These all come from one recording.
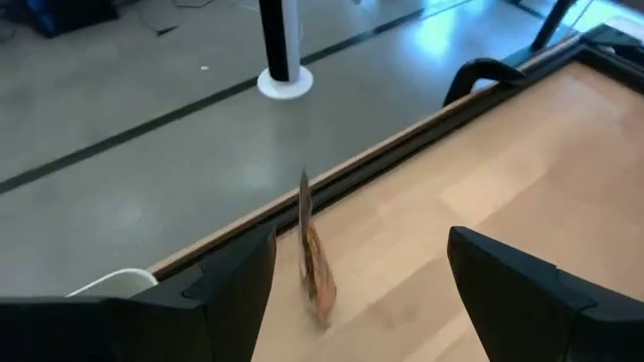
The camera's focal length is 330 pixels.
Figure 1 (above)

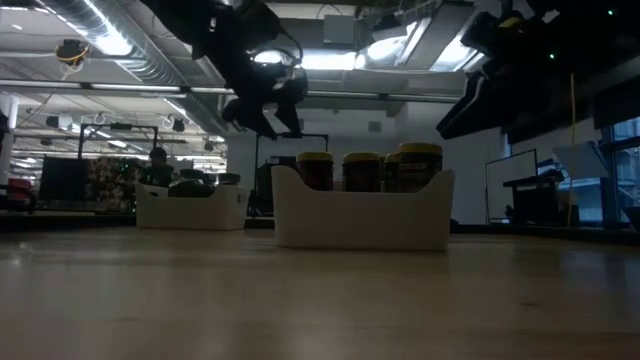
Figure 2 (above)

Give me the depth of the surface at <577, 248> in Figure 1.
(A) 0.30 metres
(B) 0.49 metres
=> A
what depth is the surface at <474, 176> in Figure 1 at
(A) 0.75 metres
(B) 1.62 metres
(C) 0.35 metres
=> C
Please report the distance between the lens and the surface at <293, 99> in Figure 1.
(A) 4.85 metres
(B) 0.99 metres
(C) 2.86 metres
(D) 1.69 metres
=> D
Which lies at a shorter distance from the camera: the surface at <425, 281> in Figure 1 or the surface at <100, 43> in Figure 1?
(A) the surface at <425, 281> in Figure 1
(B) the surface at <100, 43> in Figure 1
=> A
